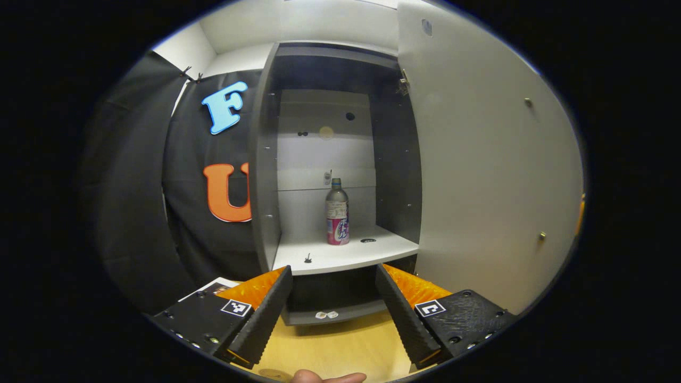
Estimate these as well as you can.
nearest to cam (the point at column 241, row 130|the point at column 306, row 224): the point at column 306, row 224
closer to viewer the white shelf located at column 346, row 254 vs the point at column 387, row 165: the white shelf located at column 346, row 254
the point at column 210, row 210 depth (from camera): 61.2 cm
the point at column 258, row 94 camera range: 24.4 cm
